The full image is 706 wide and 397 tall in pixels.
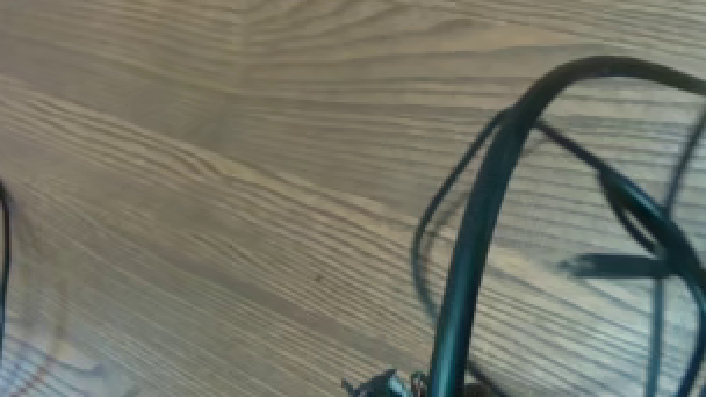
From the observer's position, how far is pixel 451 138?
0.426 meters

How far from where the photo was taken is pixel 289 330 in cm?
46.8

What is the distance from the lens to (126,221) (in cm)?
55.5

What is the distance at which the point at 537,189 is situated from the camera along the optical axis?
394mm

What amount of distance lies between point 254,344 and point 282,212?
0.270 feet

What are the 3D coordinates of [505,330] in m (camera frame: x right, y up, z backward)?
(0.080, -0.069, -0.394)

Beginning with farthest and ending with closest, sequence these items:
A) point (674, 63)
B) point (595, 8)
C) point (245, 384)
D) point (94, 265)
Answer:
point (94, 265)
point (245, 384)
point (595, 8)
point (674, 63)

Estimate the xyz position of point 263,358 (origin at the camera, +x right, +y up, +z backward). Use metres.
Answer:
(-0.052, -0.096, -0.474)

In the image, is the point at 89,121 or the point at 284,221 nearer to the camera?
the point at 284,221

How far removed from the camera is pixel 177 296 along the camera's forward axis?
0.519 meters

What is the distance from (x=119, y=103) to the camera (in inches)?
22.80

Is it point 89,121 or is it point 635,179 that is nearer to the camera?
point 635,179

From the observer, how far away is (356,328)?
0.442 meters

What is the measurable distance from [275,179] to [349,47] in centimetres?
9.6

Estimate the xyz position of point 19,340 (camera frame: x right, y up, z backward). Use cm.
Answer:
(-24.2, -10.3, -59.7)

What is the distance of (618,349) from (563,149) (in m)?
0.105

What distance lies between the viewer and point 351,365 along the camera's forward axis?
1.445ft

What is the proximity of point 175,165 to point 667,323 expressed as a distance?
341 millimetres

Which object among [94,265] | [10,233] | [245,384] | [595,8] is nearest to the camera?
[595,8]

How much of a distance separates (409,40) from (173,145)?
0.192 metres

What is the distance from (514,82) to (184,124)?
243 mm

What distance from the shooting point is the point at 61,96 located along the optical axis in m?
0.617

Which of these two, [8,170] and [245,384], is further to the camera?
[8,170]
